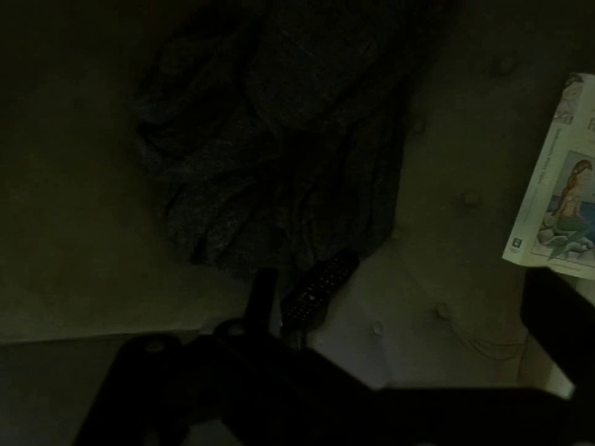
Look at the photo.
depth order the spot at (x=62, y=248) vs the spot at (x=354, y=355) - farther:
The spot at (x=354, y=355)
depth order the spot at (x=227, y=297) vs the spot at (x=144, y=185) - farther:
The spot at (x=227, y=297)
depth of the spot at (x=423, y=282):
62 cm
sensor-to-spot at (x=58, y=254) distance:
63 cm
